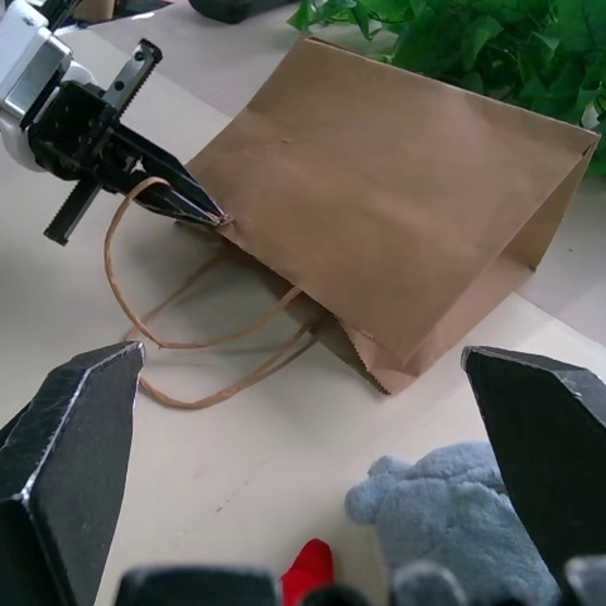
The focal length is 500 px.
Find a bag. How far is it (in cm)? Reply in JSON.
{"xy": [403, 196], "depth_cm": 27.0}
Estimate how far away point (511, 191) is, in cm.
25.3
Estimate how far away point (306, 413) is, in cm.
25.7
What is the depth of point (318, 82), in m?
0.330
